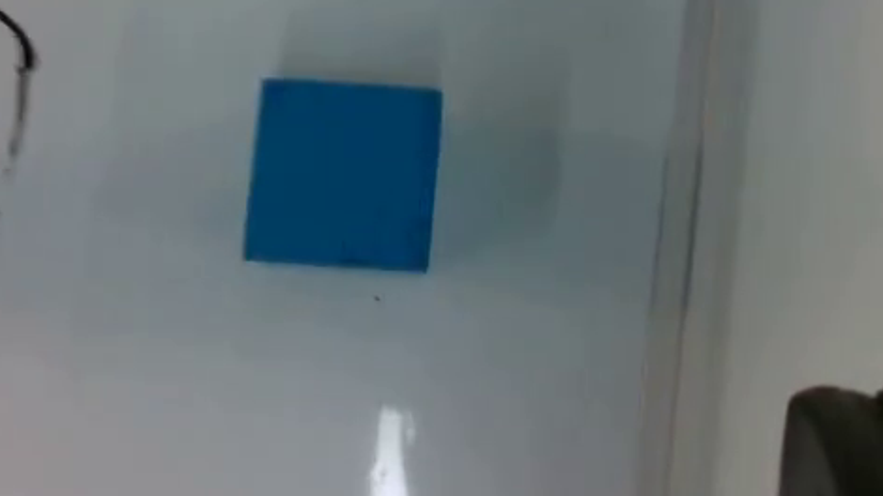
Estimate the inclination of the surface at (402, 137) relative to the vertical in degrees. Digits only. 90
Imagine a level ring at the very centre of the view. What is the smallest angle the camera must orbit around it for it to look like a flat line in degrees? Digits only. 84
